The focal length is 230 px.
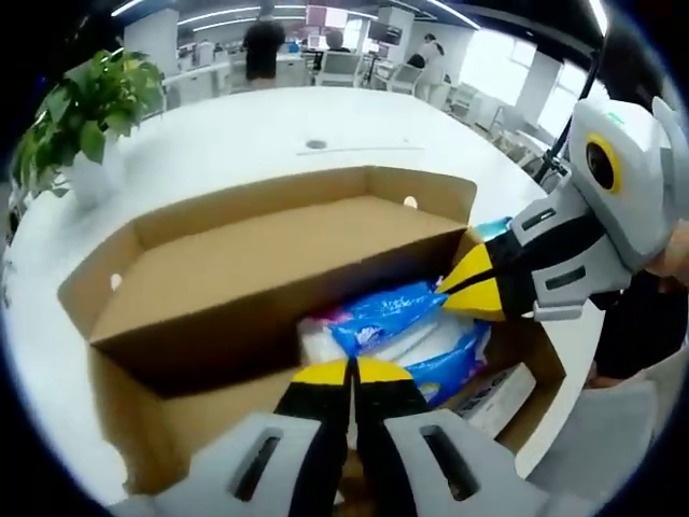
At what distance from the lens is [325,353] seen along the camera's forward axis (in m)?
0.130

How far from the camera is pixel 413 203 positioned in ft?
0.731

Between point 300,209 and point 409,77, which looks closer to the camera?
point 300,209

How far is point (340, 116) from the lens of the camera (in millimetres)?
507

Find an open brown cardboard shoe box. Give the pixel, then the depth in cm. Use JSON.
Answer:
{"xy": [269, 269], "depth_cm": 12.3}

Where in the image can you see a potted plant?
(93, 108)

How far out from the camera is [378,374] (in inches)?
3.34

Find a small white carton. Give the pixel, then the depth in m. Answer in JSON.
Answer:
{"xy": [501, 393], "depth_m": 0.110}

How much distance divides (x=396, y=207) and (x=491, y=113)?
5177 mm

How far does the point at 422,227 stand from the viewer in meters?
0.165

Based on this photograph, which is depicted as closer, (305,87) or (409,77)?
(305,87)

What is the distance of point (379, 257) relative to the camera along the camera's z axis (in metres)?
0.136

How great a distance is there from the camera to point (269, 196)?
0.231m

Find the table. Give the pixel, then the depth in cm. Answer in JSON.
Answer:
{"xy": [269, 129], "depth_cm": 41.1}

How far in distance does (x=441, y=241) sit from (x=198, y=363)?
0.199 metres

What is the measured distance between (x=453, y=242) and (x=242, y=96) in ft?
2.772

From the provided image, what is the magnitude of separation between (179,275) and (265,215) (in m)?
0.127

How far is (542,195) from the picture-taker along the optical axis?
1.649 feet

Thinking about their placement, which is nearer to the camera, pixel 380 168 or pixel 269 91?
pixel 380 168

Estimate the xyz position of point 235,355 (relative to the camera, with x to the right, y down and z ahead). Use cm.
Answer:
(-8.3, 7.0, 13.4)

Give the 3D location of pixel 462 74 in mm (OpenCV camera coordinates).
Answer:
(2440, -4033, 3392)
